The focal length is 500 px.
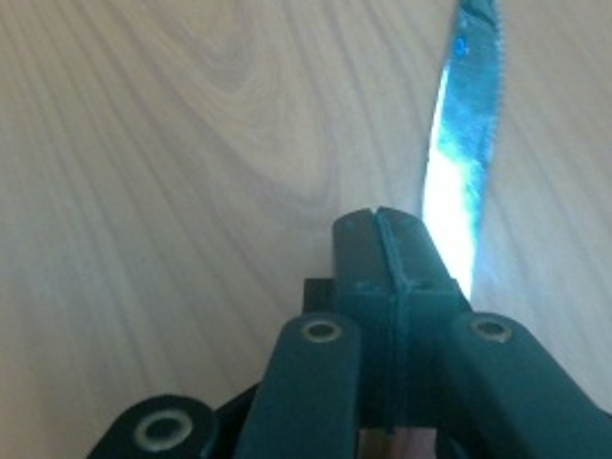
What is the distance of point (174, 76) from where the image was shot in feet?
0.451

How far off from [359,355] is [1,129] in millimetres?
128

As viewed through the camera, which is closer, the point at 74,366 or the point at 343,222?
the point at 343,222

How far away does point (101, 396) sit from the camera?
125mm

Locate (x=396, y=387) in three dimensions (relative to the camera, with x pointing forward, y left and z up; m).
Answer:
(0.078, -0.014, -0.025)

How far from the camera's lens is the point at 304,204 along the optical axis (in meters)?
0.126

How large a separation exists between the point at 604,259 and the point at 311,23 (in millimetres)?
96

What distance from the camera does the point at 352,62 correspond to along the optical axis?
132mm

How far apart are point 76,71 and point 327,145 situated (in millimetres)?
75

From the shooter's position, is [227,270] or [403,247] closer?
[403,247]

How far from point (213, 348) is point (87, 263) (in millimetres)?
40

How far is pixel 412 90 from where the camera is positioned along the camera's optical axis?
0.128 meters

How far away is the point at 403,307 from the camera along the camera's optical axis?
7.5 centimetres

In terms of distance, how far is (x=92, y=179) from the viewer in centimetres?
13.5

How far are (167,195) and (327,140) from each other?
44mm

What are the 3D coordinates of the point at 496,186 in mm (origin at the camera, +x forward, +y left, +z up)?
(121, -48, 11)

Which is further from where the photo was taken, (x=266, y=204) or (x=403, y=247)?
(x=266, y=204)

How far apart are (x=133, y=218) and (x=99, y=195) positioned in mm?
12

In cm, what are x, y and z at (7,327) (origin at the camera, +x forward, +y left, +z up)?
(13.1, 7.7, -2.5)

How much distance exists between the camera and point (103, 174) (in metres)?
0.135

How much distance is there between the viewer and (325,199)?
126 millimetres
